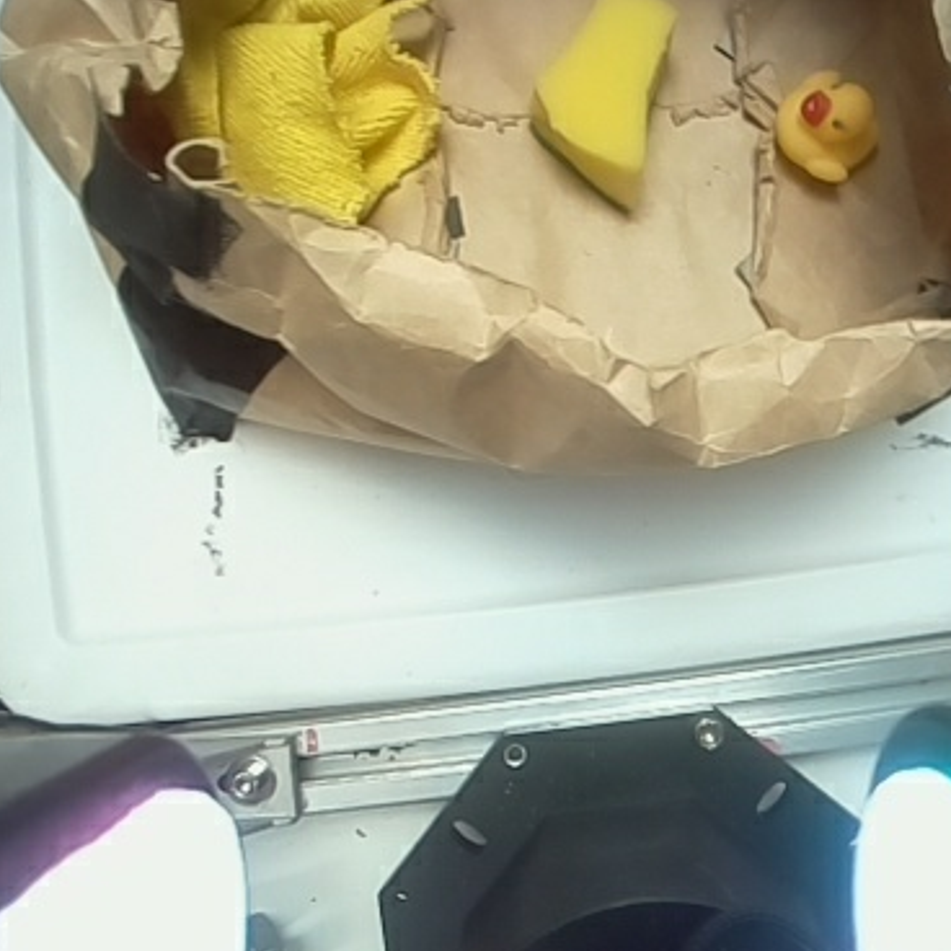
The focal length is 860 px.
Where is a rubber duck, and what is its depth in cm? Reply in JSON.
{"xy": [825, 125], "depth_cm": 25.9}
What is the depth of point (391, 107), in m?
0.268
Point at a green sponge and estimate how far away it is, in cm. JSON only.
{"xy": [611, 91], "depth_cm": 26.4}
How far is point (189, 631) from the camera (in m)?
0.276
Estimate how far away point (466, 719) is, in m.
0.275
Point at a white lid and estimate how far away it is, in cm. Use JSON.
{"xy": [518, 580], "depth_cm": 27.5}
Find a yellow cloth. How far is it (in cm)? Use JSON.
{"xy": [295, 86], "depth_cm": 24.5}
